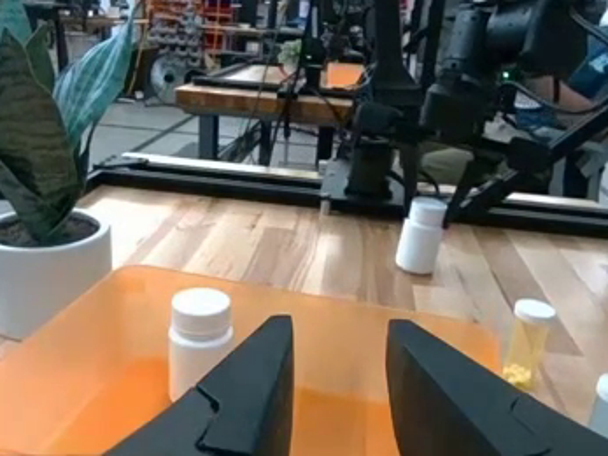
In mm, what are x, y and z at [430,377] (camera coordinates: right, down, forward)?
(18, 21, 79)

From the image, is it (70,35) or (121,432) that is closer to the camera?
(121,432)

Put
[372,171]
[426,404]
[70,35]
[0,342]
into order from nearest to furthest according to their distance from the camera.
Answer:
[426,404], [0,342], [372,171], [70,35]

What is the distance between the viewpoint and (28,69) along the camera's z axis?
33.4 centimetres

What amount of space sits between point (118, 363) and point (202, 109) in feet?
4.090

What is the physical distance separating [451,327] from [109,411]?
22.5cm

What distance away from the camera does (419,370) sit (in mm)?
83

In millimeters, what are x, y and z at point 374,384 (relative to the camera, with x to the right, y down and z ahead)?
(48, 107, 385)

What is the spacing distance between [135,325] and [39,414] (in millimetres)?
100

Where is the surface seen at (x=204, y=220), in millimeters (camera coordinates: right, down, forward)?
(-122, -9, 692)

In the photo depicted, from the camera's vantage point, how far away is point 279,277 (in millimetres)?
558

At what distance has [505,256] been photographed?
654mm

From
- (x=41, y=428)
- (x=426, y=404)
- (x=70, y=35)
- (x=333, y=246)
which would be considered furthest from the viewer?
(x=70, y=35)

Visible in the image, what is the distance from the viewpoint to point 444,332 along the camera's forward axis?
369 millimetres

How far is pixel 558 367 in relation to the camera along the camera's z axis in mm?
445

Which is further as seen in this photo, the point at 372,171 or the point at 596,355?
the point at 372,171

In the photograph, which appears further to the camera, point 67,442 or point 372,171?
point 372,171

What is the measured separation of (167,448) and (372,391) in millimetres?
343

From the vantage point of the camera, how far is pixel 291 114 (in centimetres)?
149.8

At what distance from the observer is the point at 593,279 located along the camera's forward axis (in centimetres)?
61.2

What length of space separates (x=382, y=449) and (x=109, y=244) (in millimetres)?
251

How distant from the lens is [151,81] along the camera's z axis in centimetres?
434.5

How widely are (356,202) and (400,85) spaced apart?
0.159 m
